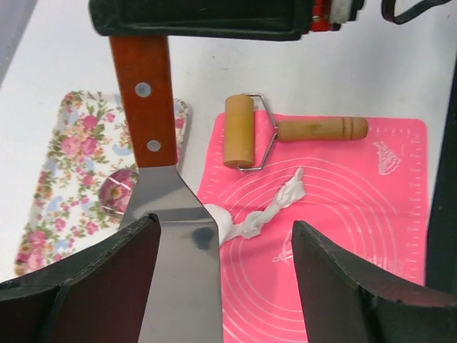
Q1. Assuming the scraper and the wooden handle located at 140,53 were identical in real size, which would cover fewer pixels, the wooden handle or the scraper?
A1. the scraper

Q2. A robot ignoring depth compares the image sizes of the scraper and the wooden handle. Would it underestimate or overestimate the true size of the scraper relative to the wooden handle?
A2. underestimate

Q3. Once the photo is flipped left to right, which side of the frame holds the wooden handle, right or left?
A3. right

Q4. Turn the image a quarter turn anticlockwise: which of the scraper or the wooden rolling pin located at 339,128 is then nearer the right-hand edge?
A4. the scraper

Q5. To keep a tool well away from the wooden handle, on which side of the wooden rolling pin should it wait, right or left in the image?
A5. right

Q6. If only the left half of the picture were kept, would the part of the floral tray located at 68,225 be cropped out?
A6. no

